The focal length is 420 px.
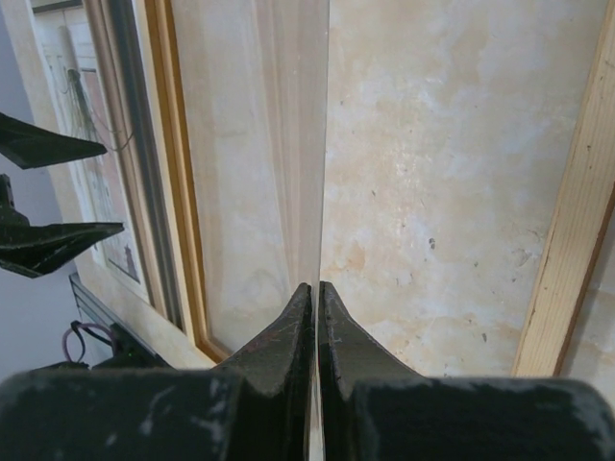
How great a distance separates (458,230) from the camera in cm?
20.7

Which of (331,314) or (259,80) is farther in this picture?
(259,80)

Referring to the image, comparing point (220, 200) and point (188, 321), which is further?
point (188, 321)

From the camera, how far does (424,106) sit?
200mm

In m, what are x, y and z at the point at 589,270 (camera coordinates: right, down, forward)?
(0.113, 0.016, 0.160)

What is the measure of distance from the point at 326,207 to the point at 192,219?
0.177 meters

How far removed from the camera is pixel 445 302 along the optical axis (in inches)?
8.87

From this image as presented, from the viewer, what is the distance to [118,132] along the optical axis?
0.459 metres

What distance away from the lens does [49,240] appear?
34.8 cm

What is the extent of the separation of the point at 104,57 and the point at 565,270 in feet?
1.478

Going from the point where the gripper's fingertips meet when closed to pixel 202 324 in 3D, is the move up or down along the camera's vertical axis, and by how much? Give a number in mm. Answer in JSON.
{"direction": "down", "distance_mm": 80}

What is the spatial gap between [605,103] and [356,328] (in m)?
0.126

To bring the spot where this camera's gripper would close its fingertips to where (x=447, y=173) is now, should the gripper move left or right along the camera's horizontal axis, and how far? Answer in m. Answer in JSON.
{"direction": "right", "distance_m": 0.066}

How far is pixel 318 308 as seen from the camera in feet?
0.390

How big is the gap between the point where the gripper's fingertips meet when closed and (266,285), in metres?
0.205

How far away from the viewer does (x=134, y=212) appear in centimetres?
49.6

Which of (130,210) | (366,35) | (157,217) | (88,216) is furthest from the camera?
(88,216)

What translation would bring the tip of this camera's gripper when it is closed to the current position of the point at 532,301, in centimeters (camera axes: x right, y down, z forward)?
(9.5, 0.9, 2.7)

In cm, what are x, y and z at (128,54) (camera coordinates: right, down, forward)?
(-16.4, -16.2, 38.9)

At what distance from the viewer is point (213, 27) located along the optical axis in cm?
29.7

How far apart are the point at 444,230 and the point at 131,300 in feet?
1.740

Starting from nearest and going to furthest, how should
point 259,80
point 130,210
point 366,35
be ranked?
point 366,35 < point 259,80 < point 130,210

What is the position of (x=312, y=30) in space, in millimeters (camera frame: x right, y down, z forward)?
(3, -116, 240)

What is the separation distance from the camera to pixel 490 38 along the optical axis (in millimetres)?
169

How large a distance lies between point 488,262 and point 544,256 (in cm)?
3.3

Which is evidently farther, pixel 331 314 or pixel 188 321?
pixel 188 321

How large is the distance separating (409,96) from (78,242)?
0.324m
